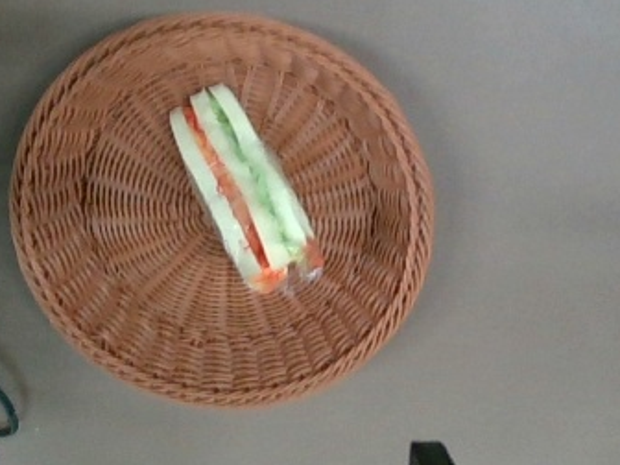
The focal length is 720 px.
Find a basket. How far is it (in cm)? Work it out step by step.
Position in the image: (91, 285)
Endpoints: (11, 210), (434, 210)
Span in pixels = 434 - 11 = 423 px
True span: about 29.5 cm
Depth = focal length * true span / span in pixels = 720 * 29.5 / 423 = 50.2 cm
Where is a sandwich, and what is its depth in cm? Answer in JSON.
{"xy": [242, 190], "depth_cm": 45.3}
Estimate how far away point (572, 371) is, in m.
0.596
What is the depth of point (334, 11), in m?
0.508
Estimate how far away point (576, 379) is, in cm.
59.9
